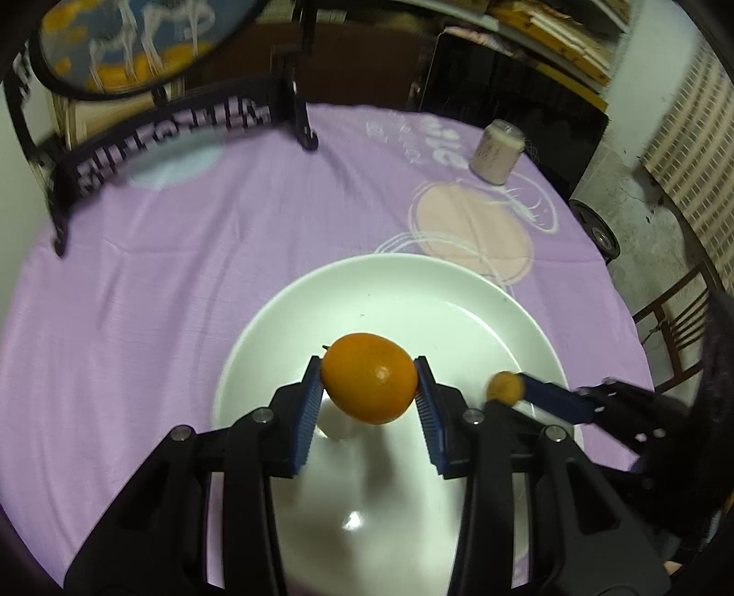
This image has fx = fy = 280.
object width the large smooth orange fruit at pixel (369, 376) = 39mm
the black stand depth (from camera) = 235mm
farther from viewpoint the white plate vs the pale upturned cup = the pale upturned cup
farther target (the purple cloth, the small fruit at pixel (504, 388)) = the purple cloth
